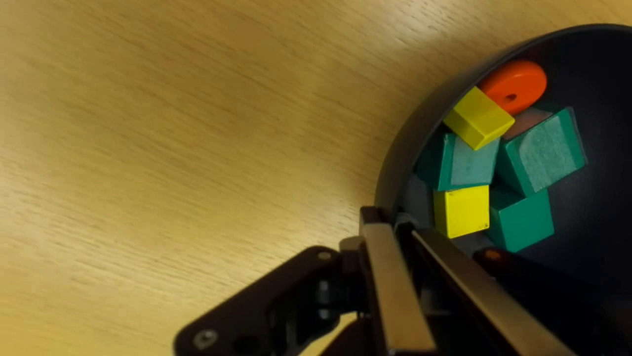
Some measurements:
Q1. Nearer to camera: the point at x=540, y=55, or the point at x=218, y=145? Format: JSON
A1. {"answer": "point at x=540, y=55"}

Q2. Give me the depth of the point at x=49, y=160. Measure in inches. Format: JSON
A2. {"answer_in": 7.9}

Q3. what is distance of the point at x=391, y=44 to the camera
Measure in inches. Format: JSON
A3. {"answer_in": 7.6}

